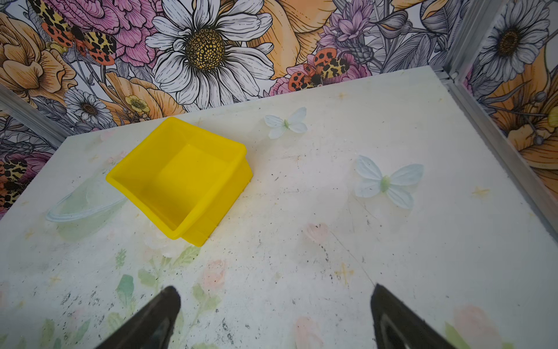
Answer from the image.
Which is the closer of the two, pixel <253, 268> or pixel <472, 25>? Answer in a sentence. Pixel <253, 268> is the nearer one.
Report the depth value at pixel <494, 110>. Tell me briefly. Close to 39 centimetres.
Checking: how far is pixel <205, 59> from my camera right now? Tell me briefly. Roughly 48 centimetres.
